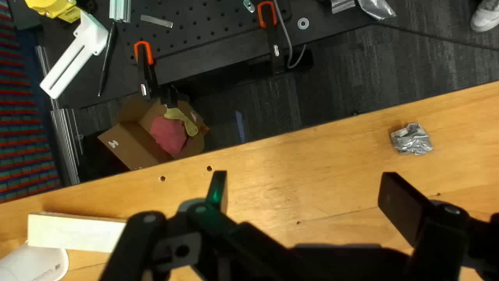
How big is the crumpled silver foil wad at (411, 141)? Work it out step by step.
Physical size ≈ 4.6 cm
Endpoints: (404, 127), (419, 155)
Apparent size = √((419 − 404)² + (155 − 127)²) = 32 px
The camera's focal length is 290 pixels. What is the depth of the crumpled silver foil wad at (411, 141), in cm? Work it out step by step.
Depth = focal length × physical size / apparent size = 290 × 4.6 / 32 = 41.7 cm
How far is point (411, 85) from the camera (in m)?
1.18
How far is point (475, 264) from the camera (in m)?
0.11
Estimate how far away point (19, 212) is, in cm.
50.7
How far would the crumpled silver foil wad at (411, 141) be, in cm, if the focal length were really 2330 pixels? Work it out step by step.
Depth = focal length × physical size / apparent size = 2330 × 4.6 / 32 = 334.9 cm
